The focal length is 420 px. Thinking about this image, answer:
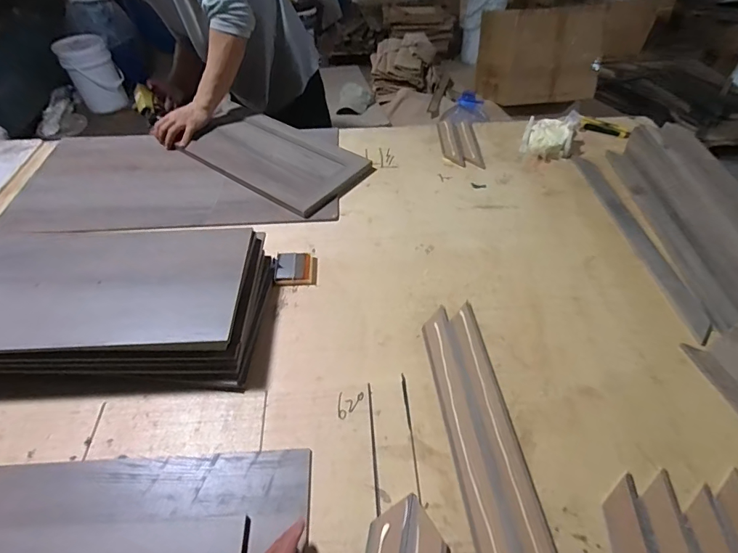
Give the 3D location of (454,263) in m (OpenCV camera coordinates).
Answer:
(0.159, -0.024, 0.779)

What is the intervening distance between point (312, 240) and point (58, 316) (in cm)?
42.7

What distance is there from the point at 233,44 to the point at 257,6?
0.230 metres

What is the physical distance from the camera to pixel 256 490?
52.8cm

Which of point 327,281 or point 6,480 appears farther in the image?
point 327,281

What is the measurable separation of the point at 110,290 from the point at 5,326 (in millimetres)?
139

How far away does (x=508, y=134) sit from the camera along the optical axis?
1055 millimetres

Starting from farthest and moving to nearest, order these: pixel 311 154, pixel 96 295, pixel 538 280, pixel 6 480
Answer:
pixel 311 154 > pixel 538 280 > pixel 96 295 > pixel 6 480

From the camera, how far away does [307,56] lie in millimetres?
1270

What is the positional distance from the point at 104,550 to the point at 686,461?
72.2 cm

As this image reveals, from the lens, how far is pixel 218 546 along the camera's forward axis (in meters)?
0.475

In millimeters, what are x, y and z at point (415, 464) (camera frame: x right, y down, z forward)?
(61, 248, 550)

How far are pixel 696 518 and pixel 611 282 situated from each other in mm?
366

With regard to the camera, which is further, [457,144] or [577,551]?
[457,144]

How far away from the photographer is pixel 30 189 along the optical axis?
91.1cm

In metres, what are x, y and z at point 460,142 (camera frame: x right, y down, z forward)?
(0.226, -0.333, 1.040)

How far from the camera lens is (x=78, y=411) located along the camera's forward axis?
0.596 metres

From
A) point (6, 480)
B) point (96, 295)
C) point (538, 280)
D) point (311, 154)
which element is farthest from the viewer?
point (311, 154)

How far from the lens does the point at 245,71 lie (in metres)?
1.232

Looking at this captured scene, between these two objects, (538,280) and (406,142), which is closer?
(538,280)

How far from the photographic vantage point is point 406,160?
39.56 inches

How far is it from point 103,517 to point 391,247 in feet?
1.936

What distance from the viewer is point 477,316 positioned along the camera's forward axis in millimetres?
700
